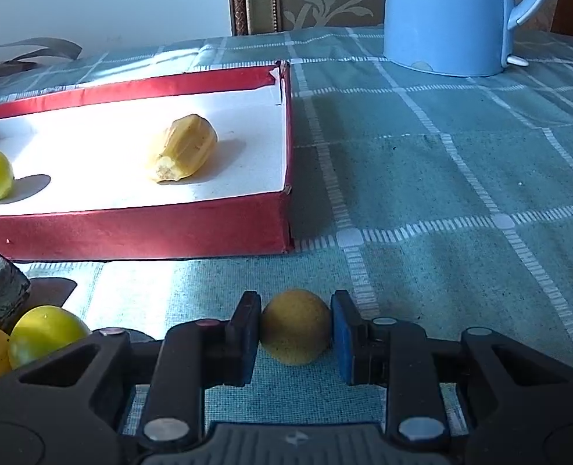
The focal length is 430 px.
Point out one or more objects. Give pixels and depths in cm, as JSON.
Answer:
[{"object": "yellow-green tomato", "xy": [46, 334], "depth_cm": 13.7}, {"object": "red tray", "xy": [90, 231], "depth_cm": 19.2}]

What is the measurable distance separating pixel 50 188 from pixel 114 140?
70 millimetres

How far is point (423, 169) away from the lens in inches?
10.41

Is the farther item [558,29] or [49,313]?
[558,29]

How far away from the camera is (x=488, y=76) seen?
42.2cm

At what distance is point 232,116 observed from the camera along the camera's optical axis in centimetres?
33.3

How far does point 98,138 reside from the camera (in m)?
0.319

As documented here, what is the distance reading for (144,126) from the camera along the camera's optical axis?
328 millimetres

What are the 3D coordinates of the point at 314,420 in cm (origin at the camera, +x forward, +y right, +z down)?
(14.1, 0.9, 6.5)

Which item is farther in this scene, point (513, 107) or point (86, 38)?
point (86, 38)

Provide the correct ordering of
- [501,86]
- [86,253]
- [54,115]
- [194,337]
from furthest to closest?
[501,86] → [54,115] → [86,253] → [194,337]

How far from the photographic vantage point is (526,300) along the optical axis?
174 millimetres

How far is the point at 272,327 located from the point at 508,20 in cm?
44.0

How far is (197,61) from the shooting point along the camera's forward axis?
0.498m

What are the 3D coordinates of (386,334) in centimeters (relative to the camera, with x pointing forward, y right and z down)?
(9.6, 2.3, 2.3)

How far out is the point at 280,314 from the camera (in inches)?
5.17

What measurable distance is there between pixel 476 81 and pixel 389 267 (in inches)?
12.11

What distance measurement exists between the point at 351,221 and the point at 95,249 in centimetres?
13.3
